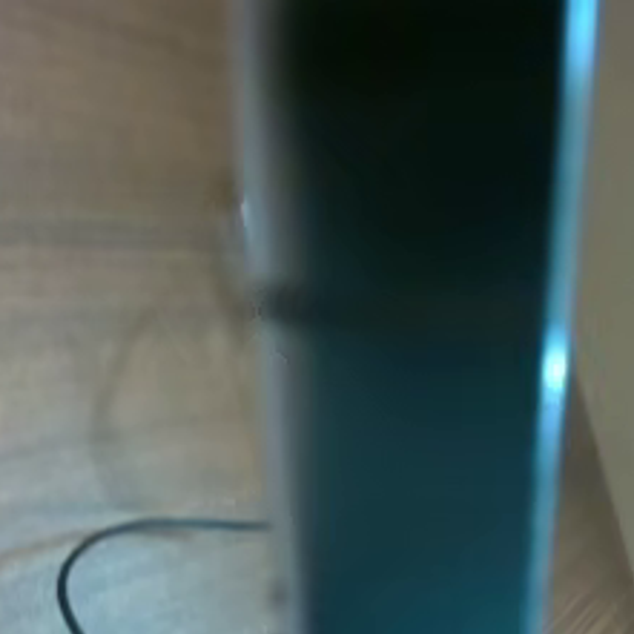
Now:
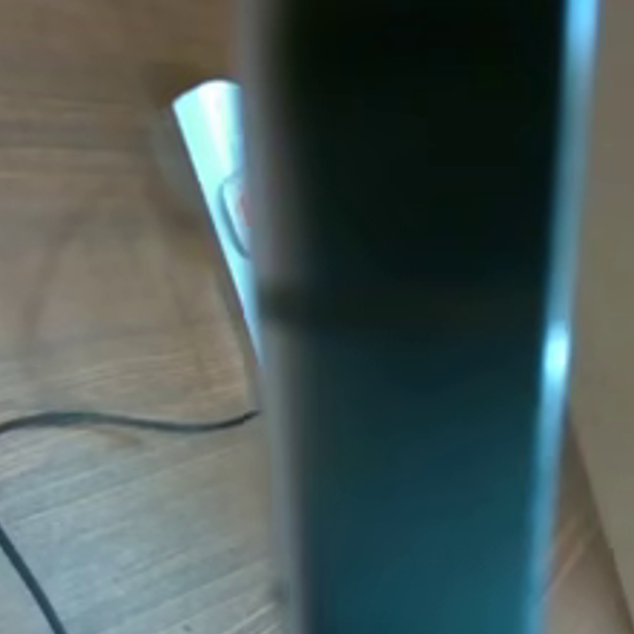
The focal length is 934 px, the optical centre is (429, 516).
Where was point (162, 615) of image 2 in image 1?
out of view
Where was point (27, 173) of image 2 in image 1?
[105, 271]
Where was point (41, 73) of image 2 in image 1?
[123, 179]
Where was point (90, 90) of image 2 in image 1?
[166, 194]
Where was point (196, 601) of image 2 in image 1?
out of view
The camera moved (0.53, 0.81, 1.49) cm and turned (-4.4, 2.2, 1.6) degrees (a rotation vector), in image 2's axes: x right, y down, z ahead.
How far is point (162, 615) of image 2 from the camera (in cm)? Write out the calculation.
In image 1: out of view, so can't triangulate
Depth by eye ≈ 47.8 cm
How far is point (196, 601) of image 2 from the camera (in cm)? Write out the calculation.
In image 1: out of view, so can't triangulate
Depth by eye ≈ 49.7 cm
